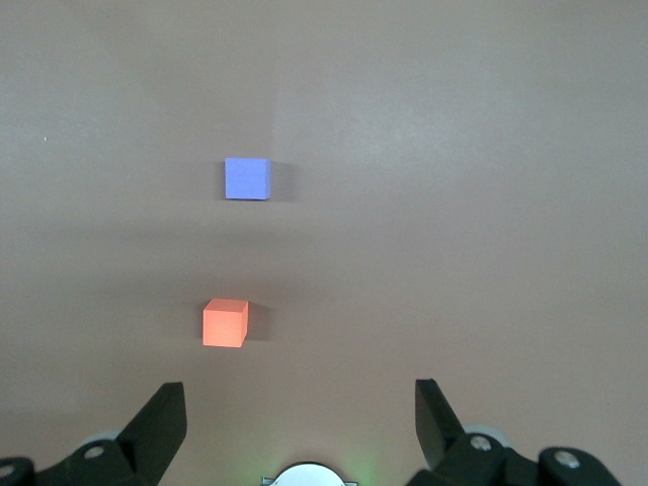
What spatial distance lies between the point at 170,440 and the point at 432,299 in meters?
0.591

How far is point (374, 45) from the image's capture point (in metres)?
0.598

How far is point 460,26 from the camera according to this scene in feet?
1.944

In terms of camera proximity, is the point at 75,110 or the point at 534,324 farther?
the point at 534,324

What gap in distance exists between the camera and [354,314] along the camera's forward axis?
68.4 centimetres

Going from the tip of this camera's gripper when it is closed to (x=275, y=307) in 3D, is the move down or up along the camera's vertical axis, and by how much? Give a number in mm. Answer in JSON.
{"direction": "down", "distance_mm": 49}

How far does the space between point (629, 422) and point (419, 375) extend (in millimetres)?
406

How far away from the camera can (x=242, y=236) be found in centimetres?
65.8

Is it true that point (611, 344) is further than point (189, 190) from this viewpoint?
Yes

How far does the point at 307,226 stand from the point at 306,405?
332 mm

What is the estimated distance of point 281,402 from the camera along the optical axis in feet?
2.351

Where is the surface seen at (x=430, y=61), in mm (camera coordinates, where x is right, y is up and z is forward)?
(161, 284, 602)

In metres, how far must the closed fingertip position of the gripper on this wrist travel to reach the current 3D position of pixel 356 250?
0.504

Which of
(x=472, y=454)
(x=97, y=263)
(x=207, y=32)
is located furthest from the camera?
(x=97, y=263)

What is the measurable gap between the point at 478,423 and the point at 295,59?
71.4 cm

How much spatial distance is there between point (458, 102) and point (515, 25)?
13.9cm

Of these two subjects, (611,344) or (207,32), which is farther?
(611,344)

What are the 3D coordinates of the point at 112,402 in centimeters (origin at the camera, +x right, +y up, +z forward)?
(-39.5, -29.2, 71.8)

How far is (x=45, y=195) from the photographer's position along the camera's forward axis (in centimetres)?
64.4

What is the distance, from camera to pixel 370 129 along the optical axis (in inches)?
24.51

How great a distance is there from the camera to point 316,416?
722 mm

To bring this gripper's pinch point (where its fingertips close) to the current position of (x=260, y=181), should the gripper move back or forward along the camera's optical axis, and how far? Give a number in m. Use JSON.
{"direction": "forward", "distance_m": 0.415}

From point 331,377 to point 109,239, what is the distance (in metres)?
0.453

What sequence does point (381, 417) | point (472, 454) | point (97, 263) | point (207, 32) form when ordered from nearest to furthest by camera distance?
1. point (472, 454)
2. point (207, 32)
3. point (97, 263)
4. point (381, 417)

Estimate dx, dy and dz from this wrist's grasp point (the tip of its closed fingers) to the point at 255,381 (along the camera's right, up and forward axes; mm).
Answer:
(-118, -188, 545)

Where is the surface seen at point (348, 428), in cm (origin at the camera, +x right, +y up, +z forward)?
(4.1, -34.3, 72.7)

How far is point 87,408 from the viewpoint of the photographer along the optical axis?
720 mm
